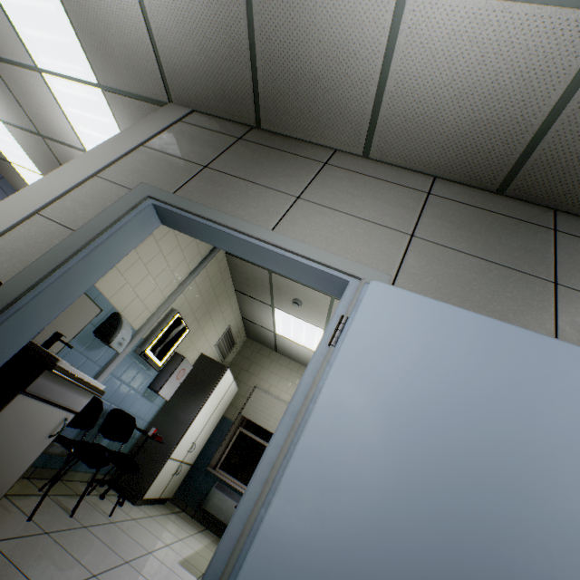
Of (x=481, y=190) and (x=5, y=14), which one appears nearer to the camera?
(x=481, y=190)

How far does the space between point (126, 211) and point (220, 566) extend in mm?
1935

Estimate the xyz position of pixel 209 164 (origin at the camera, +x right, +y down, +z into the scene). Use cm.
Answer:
(-64, -99, 230)

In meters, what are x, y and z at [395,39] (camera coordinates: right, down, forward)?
(0.63, -1.50, 1.74)

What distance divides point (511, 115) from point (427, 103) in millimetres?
489

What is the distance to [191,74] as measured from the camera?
2.53 meters

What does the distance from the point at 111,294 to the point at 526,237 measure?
135 inches

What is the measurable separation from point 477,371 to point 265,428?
526 cm

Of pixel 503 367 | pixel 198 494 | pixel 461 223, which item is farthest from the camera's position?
pixel 198 494

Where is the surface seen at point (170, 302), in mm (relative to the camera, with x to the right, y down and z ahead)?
(-1503, 154, 3658)

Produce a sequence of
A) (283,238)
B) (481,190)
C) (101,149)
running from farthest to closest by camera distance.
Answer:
(101,149) → (481,190) → (283,238)

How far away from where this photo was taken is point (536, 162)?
6.07 ft

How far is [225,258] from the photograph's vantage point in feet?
15.0

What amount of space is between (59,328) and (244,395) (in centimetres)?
426

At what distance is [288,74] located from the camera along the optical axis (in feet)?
7.07

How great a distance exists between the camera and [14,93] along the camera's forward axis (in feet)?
13.1

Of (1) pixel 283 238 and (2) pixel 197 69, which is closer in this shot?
(1) pixel 283 238

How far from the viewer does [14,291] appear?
1554 mm

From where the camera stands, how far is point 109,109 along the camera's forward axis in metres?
3.34

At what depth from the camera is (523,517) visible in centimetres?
91

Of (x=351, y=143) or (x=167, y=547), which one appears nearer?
(x=351, y=143)

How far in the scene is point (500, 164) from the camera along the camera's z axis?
6.38ft

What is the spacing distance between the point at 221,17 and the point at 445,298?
2462 millimetres
